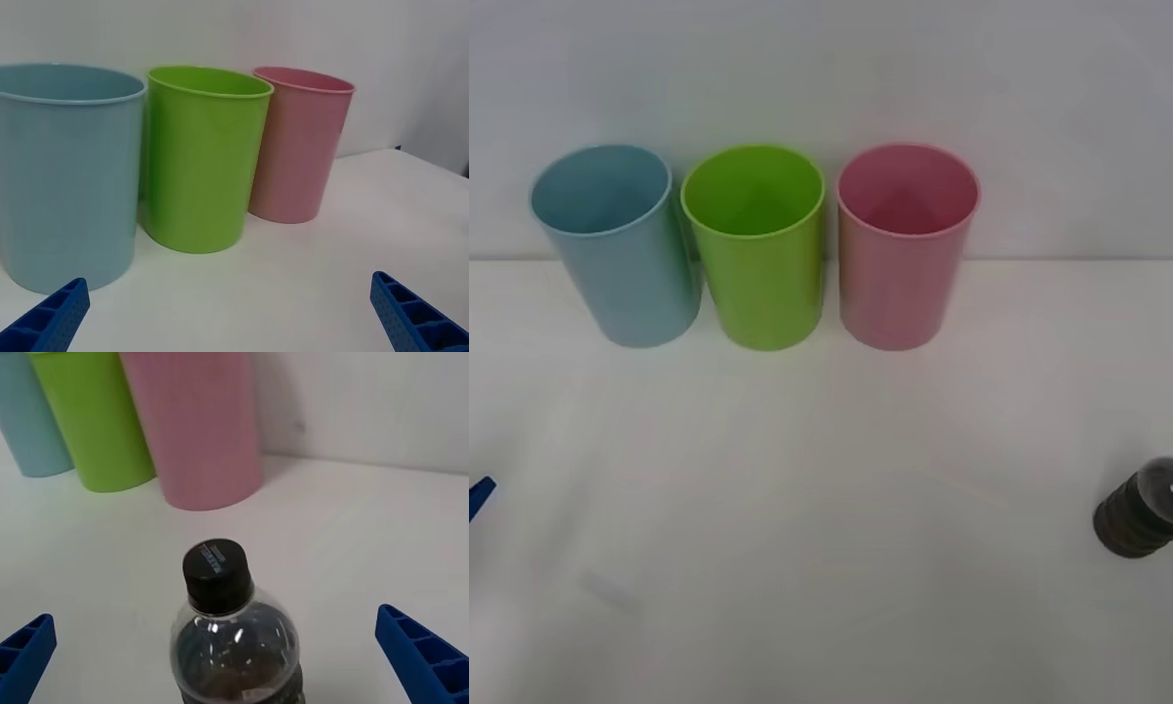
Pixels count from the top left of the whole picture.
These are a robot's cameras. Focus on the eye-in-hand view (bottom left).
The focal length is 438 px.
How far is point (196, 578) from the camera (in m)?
0.188
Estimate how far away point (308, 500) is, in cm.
56.1
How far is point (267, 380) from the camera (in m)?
0.616
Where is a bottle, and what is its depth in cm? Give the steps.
Location: (238, 685)
Edges: (177, 684), (301, 669)
Size in the image = √((301 - 177)² + (684 - 669)²) = 125 px
Real size ≈ 6.4 cm
Distance = focal length · real size / size in the image = 438 · 6.4 / 125 = 22.4 cm
